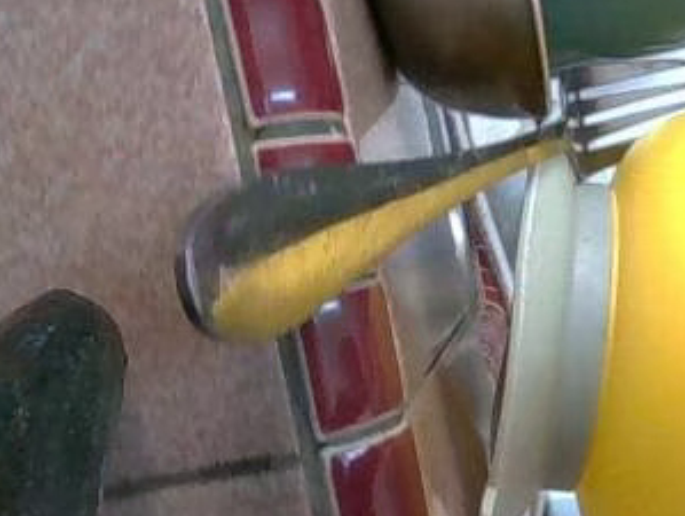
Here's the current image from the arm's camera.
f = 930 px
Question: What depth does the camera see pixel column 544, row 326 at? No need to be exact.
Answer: 162 millimeters

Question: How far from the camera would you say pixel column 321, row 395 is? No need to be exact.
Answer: 113 millimeters

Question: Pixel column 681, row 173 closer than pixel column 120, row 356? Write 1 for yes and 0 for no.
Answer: 0

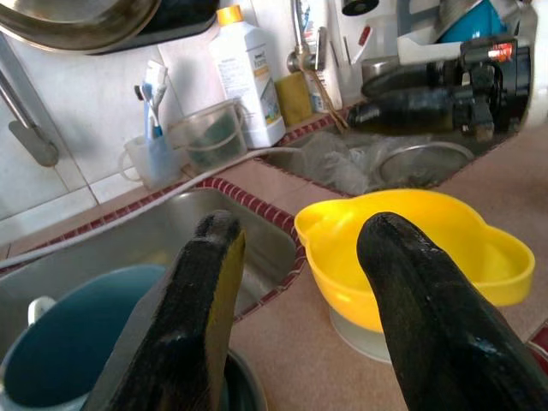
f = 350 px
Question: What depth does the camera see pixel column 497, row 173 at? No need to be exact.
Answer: 358 millimeters

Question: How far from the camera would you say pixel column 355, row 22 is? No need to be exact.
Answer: 742 millimeters

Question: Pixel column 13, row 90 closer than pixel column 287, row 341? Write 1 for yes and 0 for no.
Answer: 0

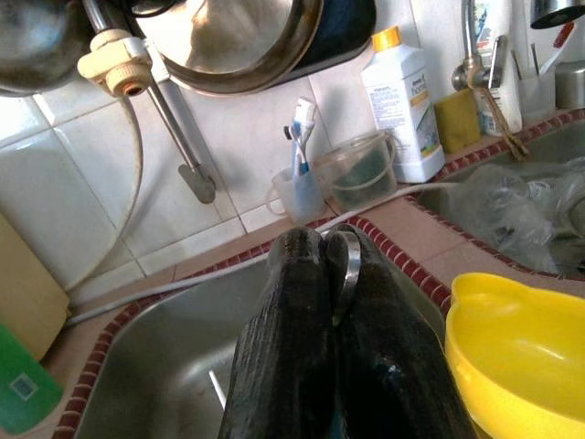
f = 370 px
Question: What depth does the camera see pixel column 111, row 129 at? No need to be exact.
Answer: 542 millimeters

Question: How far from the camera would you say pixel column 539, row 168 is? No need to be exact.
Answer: 600 millimeters

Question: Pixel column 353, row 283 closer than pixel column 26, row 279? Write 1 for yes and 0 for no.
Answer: 1

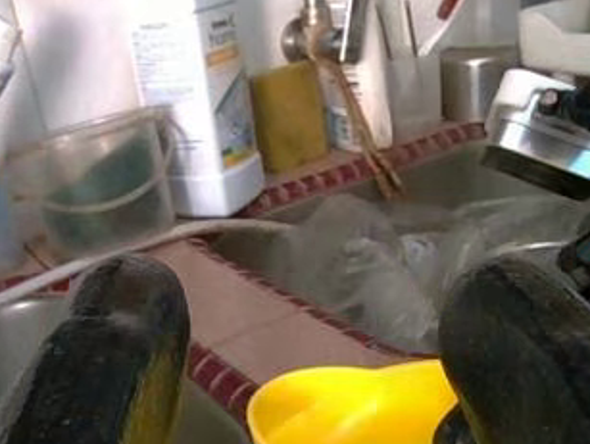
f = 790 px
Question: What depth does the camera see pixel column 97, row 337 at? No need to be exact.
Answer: 73 millimeters

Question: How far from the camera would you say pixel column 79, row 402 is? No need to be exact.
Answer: 65 millimeters

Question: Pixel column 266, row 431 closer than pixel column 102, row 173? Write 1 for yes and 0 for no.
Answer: 1

